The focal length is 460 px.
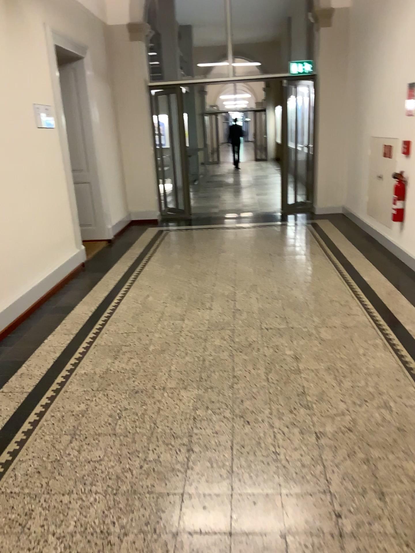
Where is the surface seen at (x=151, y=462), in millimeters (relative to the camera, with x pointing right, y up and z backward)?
(-260, -853, -2104)

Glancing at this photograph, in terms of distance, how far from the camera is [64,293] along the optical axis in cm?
445

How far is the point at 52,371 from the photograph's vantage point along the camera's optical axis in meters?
2.96

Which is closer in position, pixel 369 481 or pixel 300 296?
pixel 369 481

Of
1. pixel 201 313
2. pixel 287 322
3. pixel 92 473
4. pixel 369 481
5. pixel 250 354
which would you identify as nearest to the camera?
pixel 369 481

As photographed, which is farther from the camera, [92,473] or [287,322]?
[287,322]

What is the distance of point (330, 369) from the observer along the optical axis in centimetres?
281

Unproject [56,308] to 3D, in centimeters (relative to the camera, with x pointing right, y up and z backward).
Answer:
(-134, -30, -407)

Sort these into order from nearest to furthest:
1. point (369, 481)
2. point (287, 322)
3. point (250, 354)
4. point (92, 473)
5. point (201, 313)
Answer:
point (369, 481), point (92, 473), point (250, 354), point (287, 322), point (201, 313)

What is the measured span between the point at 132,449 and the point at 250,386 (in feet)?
2.61

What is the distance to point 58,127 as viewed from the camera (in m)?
4.81

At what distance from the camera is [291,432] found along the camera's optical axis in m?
2.26

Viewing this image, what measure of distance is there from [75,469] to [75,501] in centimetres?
20

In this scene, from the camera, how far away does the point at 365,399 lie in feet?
8.15

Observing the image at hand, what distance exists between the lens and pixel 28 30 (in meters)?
4.23

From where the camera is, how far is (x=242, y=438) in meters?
2.23

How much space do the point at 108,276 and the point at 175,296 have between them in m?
1.03

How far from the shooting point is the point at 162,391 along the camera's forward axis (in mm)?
2682

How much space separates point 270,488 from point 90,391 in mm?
1257

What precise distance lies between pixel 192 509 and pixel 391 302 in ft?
8.34

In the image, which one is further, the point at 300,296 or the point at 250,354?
the point at 300,296

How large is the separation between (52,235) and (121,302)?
1.09 meters

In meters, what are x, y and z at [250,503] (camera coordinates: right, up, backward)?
(0.17, -0.91, -1.85)
